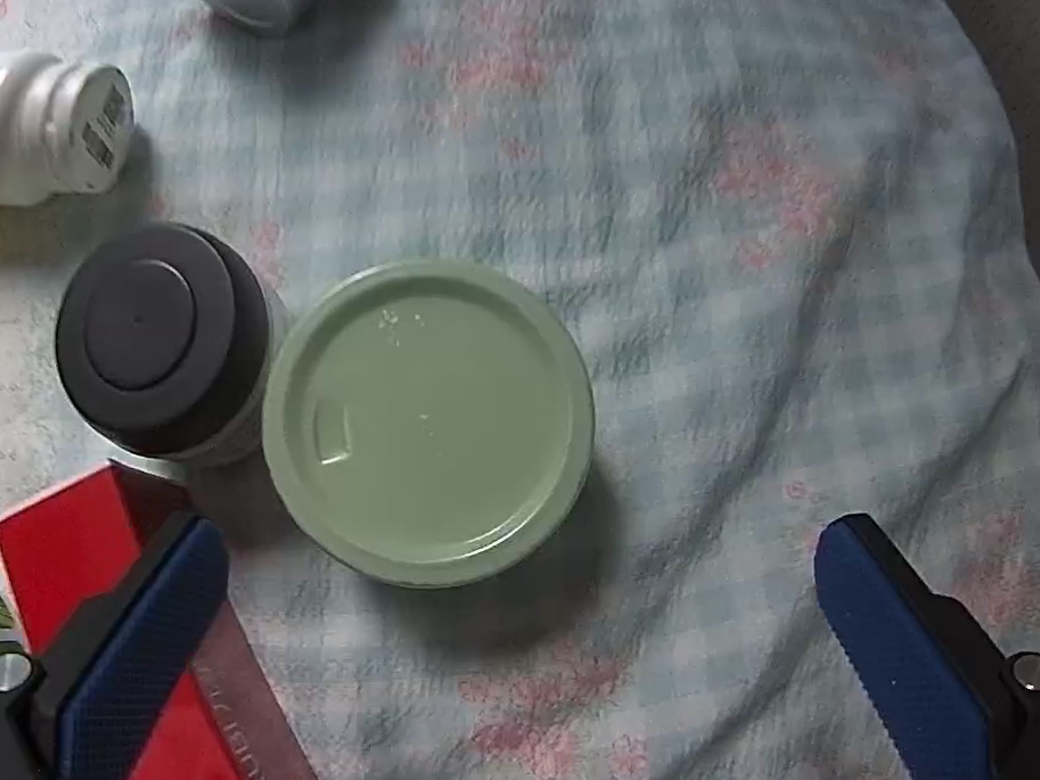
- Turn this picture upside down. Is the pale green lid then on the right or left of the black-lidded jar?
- Left
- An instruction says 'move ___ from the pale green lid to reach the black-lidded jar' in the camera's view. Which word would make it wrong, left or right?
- Right
